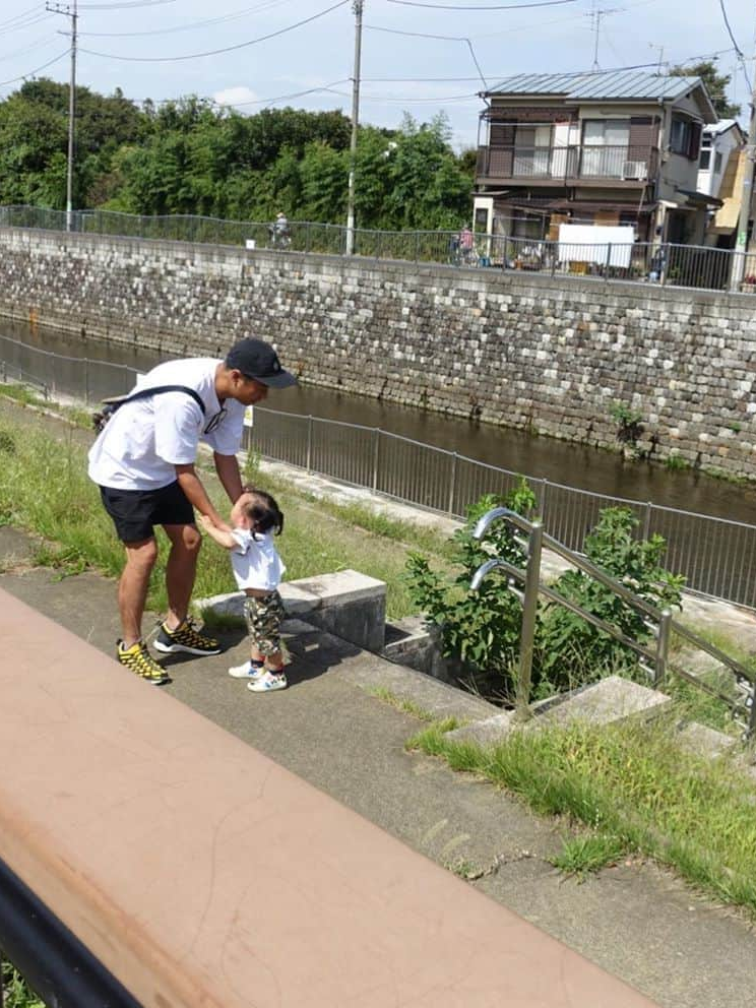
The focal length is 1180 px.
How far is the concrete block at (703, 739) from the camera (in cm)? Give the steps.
Edge pixels: (678, 730), (734, 751)
Physical size ≈ 30.0 cm
Size in pixels = √((734 - 678)² + (751 - 730)²) = 60 px
Depth = focal length × physical size / size in pixels = 1180 × 30.0 / 60 = 590.0 cm
